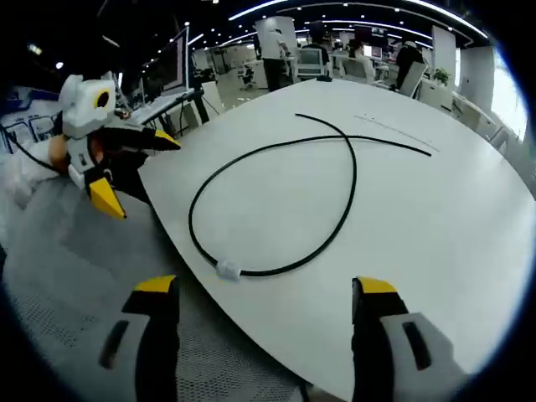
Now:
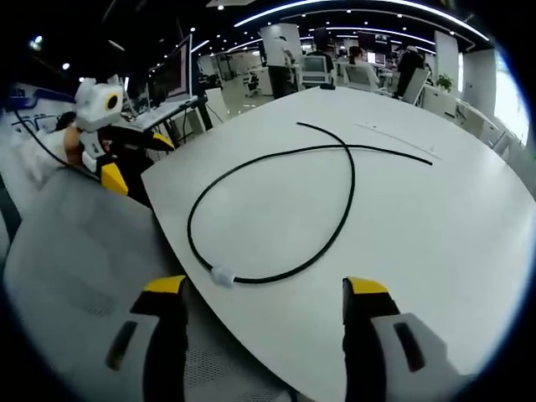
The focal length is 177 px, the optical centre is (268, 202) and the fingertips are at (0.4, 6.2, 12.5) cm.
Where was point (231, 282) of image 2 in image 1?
[237, 275]
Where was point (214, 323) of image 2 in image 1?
[222, 319]
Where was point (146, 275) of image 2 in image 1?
[148, 271]
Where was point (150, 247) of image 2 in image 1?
[149, 244]
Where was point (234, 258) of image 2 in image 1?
[238, 250]
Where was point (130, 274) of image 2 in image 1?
[129, 272]
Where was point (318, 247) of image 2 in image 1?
[322, 239]
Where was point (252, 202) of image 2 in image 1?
[253, 193]
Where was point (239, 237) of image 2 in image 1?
[242, 229]
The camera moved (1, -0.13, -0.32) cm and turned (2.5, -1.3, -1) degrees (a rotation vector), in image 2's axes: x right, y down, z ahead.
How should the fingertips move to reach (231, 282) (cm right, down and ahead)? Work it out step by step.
In image 1: (237, 275)
Lens distortion: small
Without the rotation = (237, 275) rotated by (-2.5, 1.3, 1) degrees = (239, 283)
Shift in x = 239 - 231 = 8 px, too small to triangulate
Depth ≈ 19.7 cm
Right of the camera ≈ -4.5 cm
Down from the camera ≈ 9.8 cm
From the fingertips = (right, down, depth) - fingertips = (-4.5, 9.8, 19.7) - (0.4, 6.2, 12.5) = (-4.9, 3.6, 7.2) cm
Between the fingers? no
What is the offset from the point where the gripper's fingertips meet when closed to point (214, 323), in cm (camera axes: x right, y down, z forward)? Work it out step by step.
In image 1: (222, 319)
Lens distortion: too large to triangulate
Depth ≈ 17.4 cm
Right of the camera ≈ -6.6 cm
Down from the camera ≈ 15.1 cm
From the fingertips = (right, down, depth) - fingertips = (-6.6, 15.1, 17.4) - (0.4, 6.2, 12.5) = (-7.0, 8.9, 4.9) cm
Between the fingers? no
